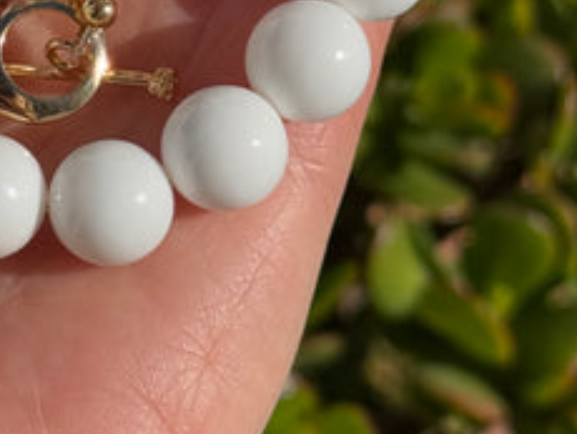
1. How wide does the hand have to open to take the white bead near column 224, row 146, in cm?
1.4 cm
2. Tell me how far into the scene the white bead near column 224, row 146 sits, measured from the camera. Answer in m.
0.271 m
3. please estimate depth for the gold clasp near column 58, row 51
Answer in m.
0.289 m
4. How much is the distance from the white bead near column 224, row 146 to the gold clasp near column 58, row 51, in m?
0.027 m
